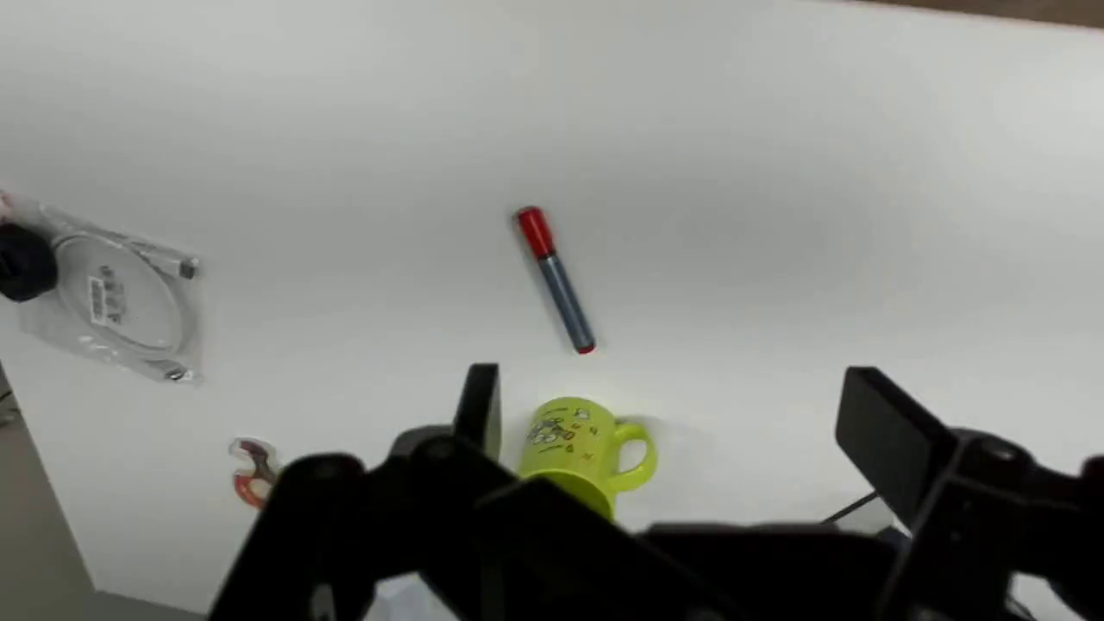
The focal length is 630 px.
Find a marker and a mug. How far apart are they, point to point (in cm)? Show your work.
Marker: pixel (555, 281), depth ≈ 49.2 cm
Mug: pixel (569, 443), depth ≈ 50.0 cm
Offset in the image plane ≈ 12.8 cm
Depth offset = 50.0 − 49.2 = 0.8 cm
Straight-line distance = √(offset in the image plane² + depth offset²) = √(12.8² + 0.8²) = 12.8 cm
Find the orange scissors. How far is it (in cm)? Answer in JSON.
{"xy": [254, 471], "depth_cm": 67.6}
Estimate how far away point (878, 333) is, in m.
0.491
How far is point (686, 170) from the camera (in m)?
0.452
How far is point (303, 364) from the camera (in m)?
0.594
